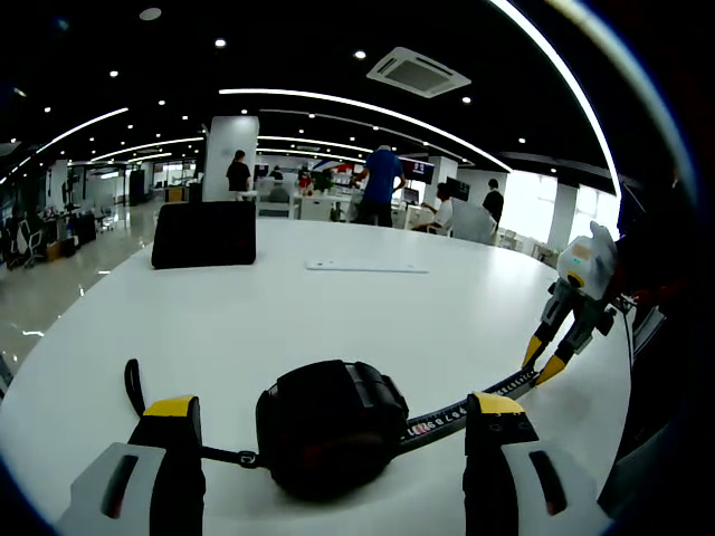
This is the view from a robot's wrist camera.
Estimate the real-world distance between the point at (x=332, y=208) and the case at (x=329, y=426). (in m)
3.507 m

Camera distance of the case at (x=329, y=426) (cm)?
8.9 cm

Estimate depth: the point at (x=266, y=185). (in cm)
264.3 cm

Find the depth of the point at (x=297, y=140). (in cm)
522.3 cm

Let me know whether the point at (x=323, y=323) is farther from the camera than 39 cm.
nope

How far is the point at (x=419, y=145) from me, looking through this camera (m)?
5.675 m

